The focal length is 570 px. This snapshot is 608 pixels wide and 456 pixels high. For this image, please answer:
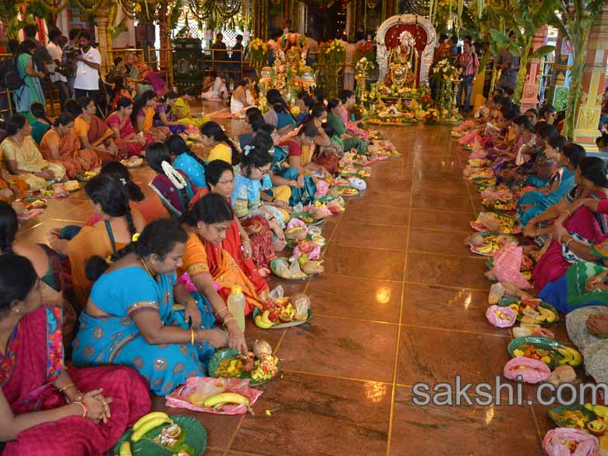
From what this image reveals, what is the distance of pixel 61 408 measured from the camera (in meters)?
2.19

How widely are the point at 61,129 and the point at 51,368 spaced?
503cm

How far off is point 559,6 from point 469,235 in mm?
3659

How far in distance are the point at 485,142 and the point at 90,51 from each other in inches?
256

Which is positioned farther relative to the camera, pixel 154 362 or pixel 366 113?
pixel 366 113

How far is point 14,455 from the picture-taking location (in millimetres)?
2032

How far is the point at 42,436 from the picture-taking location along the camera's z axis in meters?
2.09

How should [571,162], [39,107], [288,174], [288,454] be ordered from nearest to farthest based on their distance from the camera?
[288,454] < [571,162] < [288,174] < [39,107]

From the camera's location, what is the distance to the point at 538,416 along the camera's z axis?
8.80 feet

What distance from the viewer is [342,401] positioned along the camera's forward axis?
2.76m

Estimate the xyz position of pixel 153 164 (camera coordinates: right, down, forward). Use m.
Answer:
(-1.08, -0.46, 4.08)

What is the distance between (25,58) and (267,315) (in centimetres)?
712

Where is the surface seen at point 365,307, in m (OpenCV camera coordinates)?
(0.41, 0.52, 3.70)

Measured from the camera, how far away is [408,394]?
9.27 feet

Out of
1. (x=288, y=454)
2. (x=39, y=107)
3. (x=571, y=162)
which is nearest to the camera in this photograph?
(x=288, y=454)

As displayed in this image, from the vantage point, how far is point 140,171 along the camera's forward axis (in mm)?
7097

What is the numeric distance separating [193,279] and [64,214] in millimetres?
2932

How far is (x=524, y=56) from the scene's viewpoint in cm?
871

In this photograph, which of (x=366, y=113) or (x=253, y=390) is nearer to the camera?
(x=253, y=390)

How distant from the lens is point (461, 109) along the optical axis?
44.0ft

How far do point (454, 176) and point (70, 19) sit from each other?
12.1m

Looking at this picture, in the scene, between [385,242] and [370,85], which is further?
[370,85]

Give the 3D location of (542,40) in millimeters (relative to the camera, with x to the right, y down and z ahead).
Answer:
(4845, -3810, 11503)
